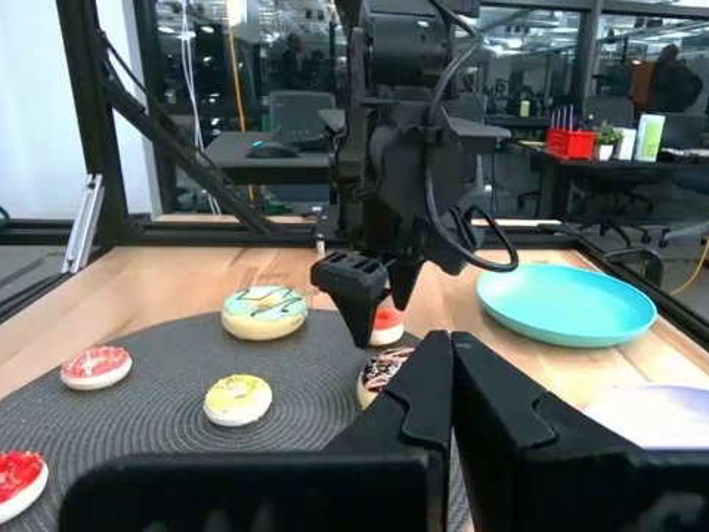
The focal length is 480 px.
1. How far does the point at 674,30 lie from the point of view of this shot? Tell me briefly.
Maybe 3.20 m.
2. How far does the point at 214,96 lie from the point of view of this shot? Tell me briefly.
Maybe 3.60 m.
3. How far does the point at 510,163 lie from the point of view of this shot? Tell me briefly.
Maybe 3.35 m.
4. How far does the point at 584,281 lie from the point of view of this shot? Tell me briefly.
Maybe 0.59 m.
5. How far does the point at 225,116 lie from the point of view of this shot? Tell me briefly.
Maybe 3.65 m.
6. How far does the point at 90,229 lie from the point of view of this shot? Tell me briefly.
Maybe 0.73 m.
